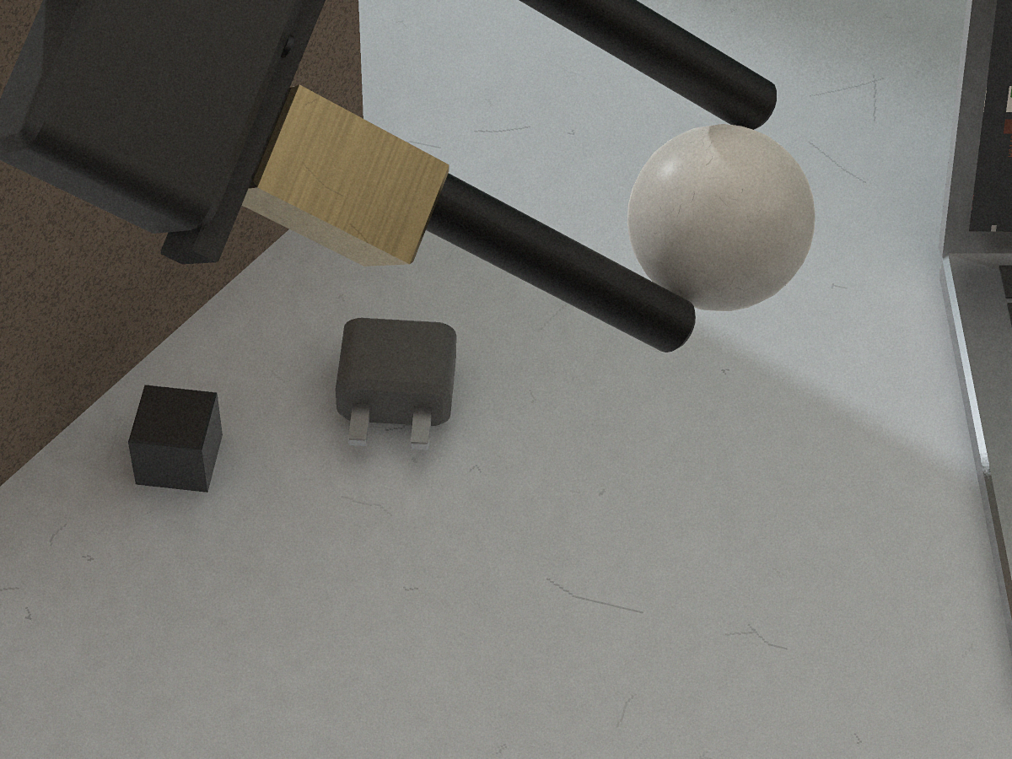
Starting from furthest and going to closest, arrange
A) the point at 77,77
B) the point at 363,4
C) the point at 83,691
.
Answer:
the point at 363,4
the point at 83,691
the point at 77,77

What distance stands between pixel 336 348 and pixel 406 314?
1.20 inches

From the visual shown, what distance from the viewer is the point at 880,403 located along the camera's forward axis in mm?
814

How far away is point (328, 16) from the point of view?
81.1 cm

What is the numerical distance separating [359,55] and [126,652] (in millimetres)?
249

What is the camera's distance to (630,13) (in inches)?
19.17

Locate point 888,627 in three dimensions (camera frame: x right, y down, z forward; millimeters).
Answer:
(130, 84, 751)

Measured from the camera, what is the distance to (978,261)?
0.84 meters

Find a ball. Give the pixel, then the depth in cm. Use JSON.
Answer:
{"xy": [721, 217], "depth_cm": 48.7}

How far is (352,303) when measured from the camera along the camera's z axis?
2.755ft

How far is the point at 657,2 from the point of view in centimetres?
95.3

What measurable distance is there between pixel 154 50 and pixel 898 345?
464mm

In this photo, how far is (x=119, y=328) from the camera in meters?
0.80

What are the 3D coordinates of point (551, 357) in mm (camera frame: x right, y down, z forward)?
(17, -8, 824)

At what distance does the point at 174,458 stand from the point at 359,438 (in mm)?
65

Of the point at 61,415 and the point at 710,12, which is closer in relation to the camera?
the point at 61,415

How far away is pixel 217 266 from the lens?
832 millimetres

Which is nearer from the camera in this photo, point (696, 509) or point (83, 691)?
point (83, 691)
